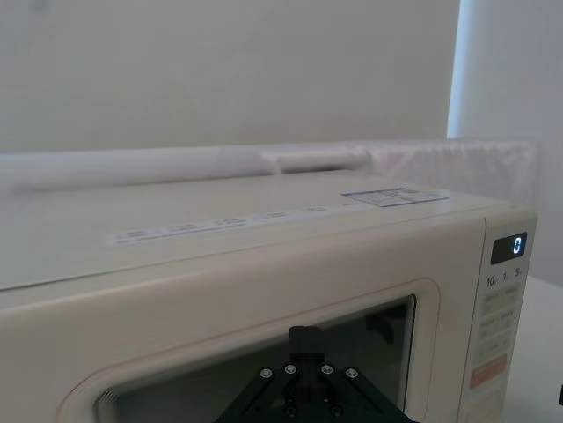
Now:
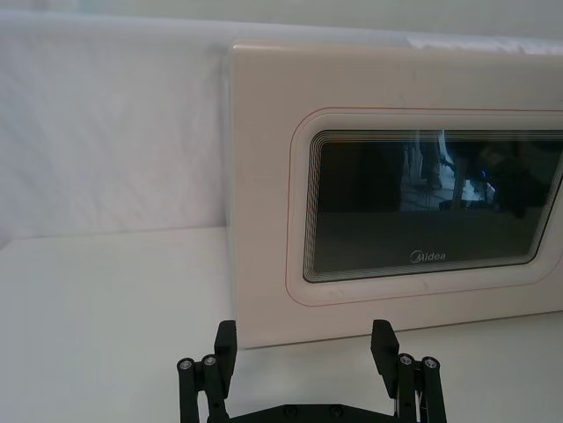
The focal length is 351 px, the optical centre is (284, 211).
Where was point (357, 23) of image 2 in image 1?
[210, 130]
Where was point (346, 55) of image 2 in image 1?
[120, 303]
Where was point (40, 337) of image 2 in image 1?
out of view
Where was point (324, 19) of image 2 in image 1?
[173, 130]
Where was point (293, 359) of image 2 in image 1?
out of view
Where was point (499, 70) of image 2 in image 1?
[324, 269]
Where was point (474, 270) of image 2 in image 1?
out of view
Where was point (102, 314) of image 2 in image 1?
out of view
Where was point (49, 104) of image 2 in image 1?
out of view
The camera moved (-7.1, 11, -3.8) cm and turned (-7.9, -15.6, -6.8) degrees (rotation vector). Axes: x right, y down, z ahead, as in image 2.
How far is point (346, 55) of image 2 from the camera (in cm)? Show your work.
Same point in image 1: (120, 303)
Lens distortion: small
Corrected for the turn = (120, 303) rotated by (7.9, 15.6, 6.8) degrees = (222, 235)
Disparity in y = 235 - 55 = 180 px
Pixels from centre = 235 - 211 = 24 px
Depth = (focal length × move down - pixels from centre × move ahead) / disparity = (351 × 11 - 24 × (-3.8)) / 180 = (3861 - (-91.2)) / 180 = 3952.2 / 180 = 22.0 cm
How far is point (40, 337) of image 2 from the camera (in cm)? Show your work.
Same point in image 1: out of view, so can't triangulate
Depth by eye ≈ 32.2 cm
